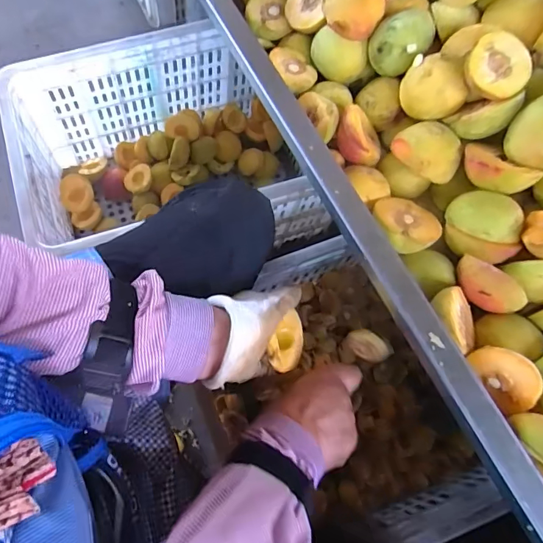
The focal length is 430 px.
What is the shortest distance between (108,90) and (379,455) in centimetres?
74.0

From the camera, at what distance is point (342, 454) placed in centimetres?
37.8

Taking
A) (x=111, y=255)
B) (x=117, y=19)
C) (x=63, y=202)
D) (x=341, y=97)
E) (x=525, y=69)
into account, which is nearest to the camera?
(x=111, y=255)

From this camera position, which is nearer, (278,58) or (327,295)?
(278,58)

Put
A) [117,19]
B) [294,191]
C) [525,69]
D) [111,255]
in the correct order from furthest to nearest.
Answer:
[117,19] → [294,191] → [525,69] → [111,255]

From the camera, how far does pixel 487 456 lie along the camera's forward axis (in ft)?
1.124

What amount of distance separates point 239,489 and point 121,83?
0.721 m

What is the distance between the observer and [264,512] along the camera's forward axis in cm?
27.2

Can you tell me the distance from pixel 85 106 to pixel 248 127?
1.119ft

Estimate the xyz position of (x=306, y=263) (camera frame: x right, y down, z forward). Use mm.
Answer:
(43, -11, 591)

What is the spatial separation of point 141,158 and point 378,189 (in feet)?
1.930

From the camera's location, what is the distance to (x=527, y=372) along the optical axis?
368 mm

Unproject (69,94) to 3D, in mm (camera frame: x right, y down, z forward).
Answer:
(-361, -316, 713)

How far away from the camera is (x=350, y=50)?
0.471 m

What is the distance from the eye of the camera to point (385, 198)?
444mm

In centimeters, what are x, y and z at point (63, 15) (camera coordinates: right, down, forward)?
(-57.8, -71.1, 110.6)

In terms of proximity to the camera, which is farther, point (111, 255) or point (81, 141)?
point (81, 141)

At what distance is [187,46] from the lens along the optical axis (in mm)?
733

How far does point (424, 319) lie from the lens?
0.373 m

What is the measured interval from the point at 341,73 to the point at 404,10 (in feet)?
0.269

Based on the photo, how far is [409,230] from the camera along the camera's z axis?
0.418m

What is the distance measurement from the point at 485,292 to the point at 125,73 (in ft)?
2.197
